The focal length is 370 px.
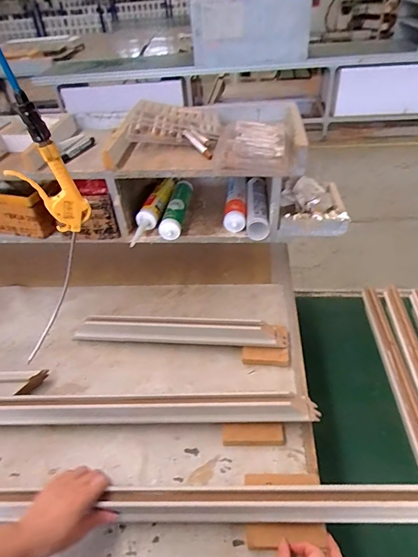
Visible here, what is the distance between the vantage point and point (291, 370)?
725 mm

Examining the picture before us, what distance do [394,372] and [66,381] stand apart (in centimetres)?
76.5

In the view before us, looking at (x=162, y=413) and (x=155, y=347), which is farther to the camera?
(x=155, y=347)

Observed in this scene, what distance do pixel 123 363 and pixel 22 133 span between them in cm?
59.6

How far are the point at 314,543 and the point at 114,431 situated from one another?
13.96 inches

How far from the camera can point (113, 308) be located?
2.971ft

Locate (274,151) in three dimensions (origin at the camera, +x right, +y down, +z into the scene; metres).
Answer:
(0.132, -0.257, 0.743)

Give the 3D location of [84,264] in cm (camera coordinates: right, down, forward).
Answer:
(-37.6, -4.2, 111.3)

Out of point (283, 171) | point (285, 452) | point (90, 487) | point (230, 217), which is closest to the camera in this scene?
point (90, 487)

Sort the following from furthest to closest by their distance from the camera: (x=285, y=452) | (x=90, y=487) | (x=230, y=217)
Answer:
(x=230, y=217), (x=285, y=452), (x=90, y=487)

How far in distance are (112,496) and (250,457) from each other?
0.222 m

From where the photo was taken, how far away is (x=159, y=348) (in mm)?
778

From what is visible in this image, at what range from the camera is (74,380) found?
2.450ft

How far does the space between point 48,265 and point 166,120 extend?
530 mm

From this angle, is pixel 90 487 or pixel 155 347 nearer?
pixel 90 487

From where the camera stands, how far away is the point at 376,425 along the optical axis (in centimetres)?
88.4

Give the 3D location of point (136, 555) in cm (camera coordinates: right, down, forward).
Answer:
(-10.0, 38.4, 51.1)

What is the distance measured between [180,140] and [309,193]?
329 mm

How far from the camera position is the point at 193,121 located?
0.896 metres

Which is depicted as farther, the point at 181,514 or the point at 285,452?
the point at 285,452

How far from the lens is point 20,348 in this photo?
0.824m

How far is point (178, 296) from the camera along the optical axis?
3.044 feet

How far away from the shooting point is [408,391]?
876 mm
